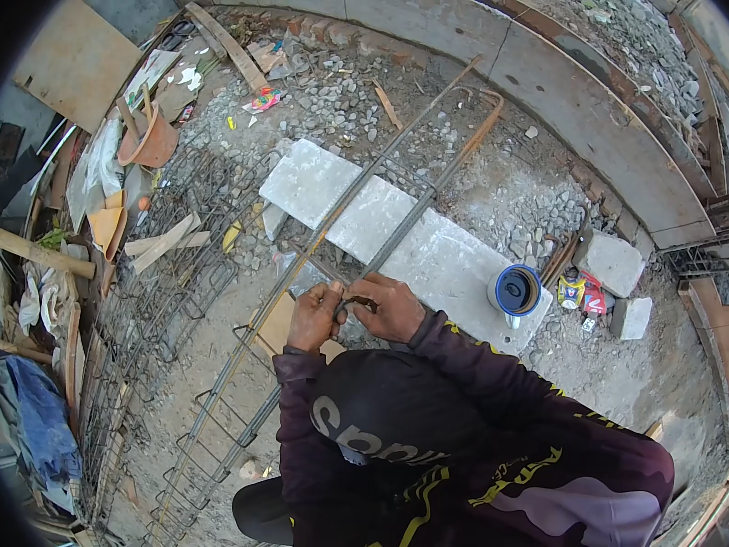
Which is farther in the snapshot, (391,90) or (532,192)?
(391,90)

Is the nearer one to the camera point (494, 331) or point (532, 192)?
point (494, 331)

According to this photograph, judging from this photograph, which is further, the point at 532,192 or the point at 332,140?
the point at 332,140

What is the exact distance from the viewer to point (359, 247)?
49.0 cm

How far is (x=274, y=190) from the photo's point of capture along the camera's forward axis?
0.528 metres

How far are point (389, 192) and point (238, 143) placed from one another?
613 millimetres

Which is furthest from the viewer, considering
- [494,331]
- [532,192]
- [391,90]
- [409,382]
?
[391,90]

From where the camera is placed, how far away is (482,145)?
62.9 cm

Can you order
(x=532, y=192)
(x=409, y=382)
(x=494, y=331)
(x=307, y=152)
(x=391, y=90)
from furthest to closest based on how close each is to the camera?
(x=391, y=90) > (x=532, y=192) > (x=307, y=152) > (x=494, y=331) > (x=409, y=382)

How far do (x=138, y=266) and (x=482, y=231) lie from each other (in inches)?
40.27

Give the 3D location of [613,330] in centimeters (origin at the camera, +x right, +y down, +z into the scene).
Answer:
(71.4, 16.2, 55.6)

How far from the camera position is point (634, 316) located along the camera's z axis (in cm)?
47.9

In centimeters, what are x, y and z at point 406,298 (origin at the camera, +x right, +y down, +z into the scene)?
(5.6, 3.3, 36.8)

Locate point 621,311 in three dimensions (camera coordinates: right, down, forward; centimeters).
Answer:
(69.8, 10.0, 52.0)

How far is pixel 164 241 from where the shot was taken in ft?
2.295

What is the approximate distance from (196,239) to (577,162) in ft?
3.642

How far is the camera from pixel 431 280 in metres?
0.464

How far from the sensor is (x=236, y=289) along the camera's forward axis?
0.747 m

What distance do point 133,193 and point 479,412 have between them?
1217mm

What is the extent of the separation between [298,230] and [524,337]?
1.982 feet

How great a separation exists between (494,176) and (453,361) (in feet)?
1.677

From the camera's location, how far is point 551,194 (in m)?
0.601

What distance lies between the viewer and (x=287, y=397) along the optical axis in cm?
34.0
